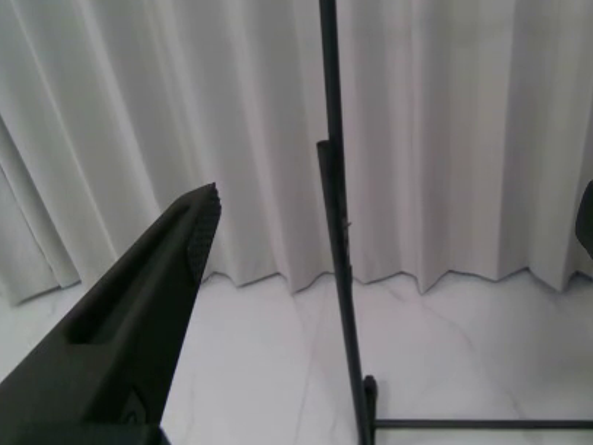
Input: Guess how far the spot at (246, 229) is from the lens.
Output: About 151 centimetres.
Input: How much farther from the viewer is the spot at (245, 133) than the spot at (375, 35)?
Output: About 21 centimetres.
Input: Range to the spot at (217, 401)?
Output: About 123 centimetres.
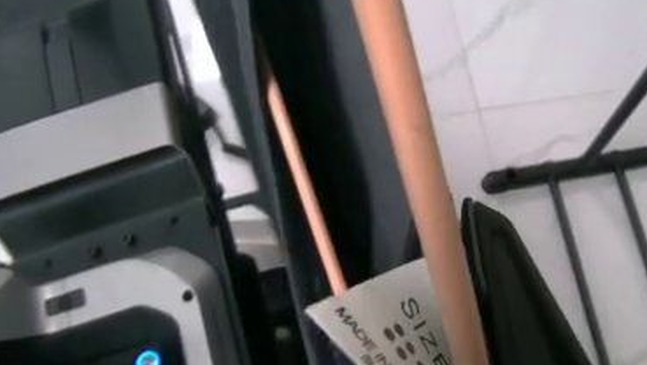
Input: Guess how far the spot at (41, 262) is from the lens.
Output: About 43 centimetres.
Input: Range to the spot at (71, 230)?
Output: About 43 centimetres.
